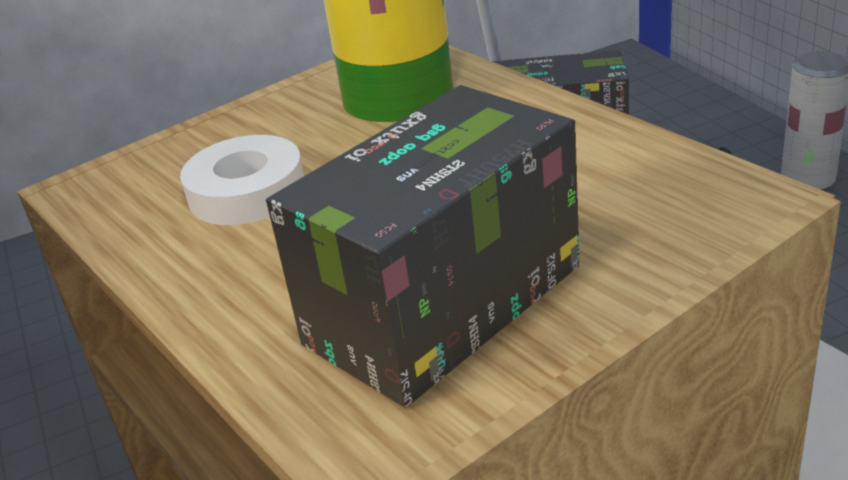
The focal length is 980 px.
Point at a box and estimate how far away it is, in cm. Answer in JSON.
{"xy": [429, 237], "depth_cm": 38.7}
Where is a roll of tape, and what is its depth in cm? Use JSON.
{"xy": [239, 193], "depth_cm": 54.1}
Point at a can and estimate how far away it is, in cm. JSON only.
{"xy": [815, 118], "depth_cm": 94.2}
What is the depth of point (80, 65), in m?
1.040
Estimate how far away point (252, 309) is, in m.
0.484
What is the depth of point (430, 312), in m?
0.404
